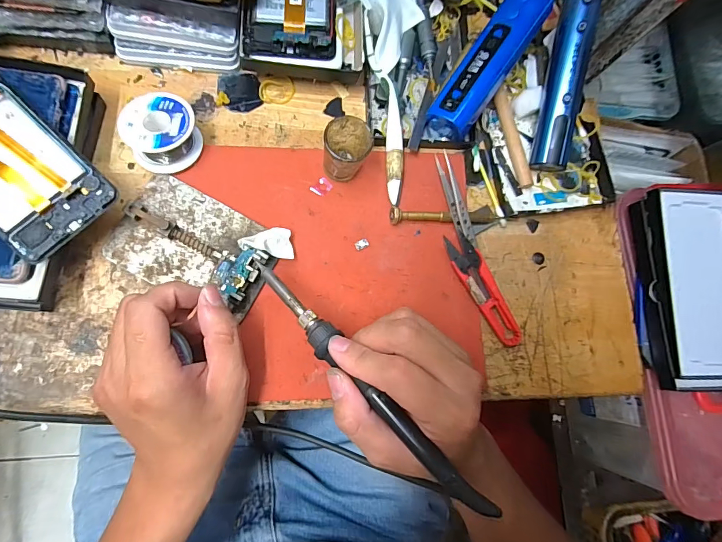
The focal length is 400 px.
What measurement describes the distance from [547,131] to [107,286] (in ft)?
1.242

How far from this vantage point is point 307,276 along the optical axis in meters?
0.312

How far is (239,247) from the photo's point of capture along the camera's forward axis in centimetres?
29.2

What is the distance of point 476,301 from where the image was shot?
1.079ft

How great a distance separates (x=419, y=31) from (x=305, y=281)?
0.247 m

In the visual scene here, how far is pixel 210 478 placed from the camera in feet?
0.811

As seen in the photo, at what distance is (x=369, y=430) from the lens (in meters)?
0.240

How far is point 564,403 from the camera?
520mm

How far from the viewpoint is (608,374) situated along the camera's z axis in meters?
0.351

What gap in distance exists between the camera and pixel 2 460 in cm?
78.3

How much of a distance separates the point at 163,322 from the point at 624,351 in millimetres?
367

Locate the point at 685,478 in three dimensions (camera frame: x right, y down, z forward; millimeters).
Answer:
(288, 185, 377)

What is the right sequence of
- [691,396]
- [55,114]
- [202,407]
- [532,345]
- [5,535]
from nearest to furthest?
[202,407]
[55,114]
[532,345]
[691,396]
[5,535]

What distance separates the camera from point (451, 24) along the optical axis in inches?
14.89

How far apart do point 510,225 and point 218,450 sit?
296mm

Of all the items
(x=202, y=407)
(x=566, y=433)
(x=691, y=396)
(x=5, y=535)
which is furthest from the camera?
(x=5, y=535)

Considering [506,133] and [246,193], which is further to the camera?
[506,133]

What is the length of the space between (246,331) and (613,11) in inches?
15.58

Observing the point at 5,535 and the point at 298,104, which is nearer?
the point at 298,104

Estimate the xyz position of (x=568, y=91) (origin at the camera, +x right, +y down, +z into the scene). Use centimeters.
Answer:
(17.0, -14.9, 34.1)

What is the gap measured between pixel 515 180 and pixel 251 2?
0.267m

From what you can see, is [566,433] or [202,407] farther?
[566,433]

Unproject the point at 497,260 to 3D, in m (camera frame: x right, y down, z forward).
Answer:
(0.116, -0.009, 0.352)
